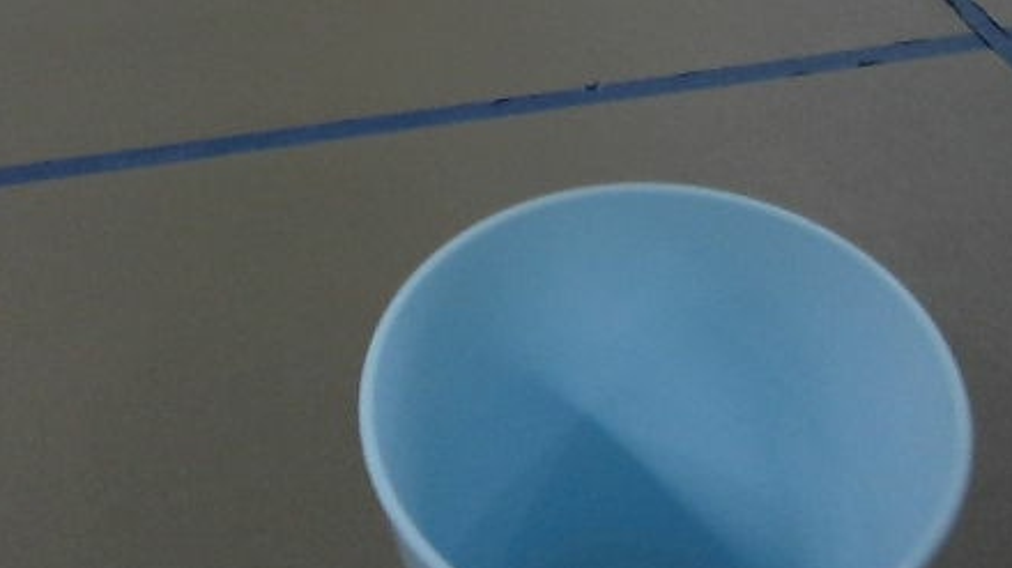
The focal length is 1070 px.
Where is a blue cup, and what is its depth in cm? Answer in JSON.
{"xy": [665, 456], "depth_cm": 18.8}
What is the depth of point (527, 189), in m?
0.299
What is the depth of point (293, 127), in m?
0.327
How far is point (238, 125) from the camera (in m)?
0.329
